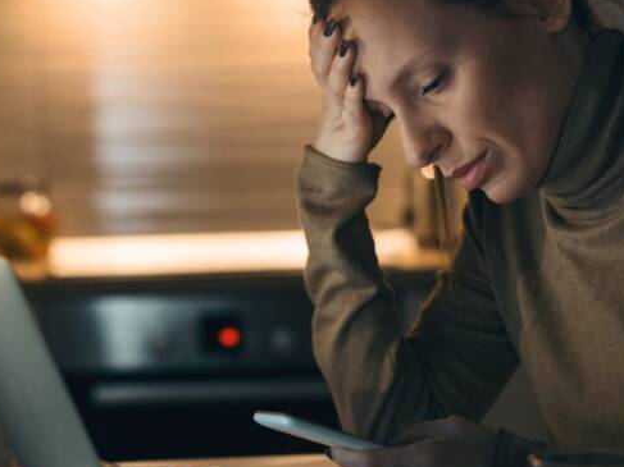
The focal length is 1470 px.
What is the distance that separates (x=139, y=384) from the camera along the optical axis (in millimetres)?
2718

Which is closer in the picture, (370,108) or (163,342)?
(370,108)

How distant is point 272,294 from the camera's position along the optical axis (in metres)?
2.70

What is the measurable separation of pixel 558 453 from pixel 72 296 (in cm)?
192

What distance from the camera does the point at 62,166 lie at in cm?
327

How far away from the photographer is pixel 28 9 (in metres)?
3.25

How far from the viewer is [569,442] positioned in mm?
1380

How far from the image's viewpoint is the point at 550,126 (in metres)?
1.34

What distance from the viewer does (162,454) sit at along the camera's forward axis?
2657 mm

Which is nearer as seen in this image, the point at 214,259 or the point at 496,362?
the point at 496,362

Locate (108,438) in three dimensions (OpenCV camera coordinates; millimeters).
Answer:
(-371, 374, 2659)

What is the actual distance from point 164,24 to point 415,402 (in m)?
2.01

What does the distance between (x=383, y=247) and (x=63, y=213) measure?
2.36 feet

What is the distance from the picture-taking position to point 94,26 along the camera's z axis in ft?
10.7

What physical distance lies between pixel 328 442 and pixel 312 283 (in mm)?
445

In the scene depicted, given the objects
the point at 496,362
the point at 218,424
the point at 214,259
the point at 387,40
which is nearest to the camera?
the point at 387,40

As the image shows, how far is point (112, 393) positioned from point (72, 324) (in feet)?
0.49

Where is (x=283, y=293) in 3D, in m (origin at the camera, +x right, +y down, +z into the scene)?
(-0.05, 0.11, 2.71)

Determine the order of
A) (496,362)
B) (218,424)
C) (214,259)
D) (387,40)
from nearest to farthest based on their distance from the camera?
(387,40) < (496,362) < (218,424) < (214,259)

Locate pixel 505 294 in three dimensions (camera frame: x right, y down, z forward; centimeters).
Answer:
(19, 6, 148)

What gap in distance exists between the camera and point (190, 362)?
2703mm

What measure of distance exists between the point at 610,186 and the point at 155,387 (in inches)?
60.4
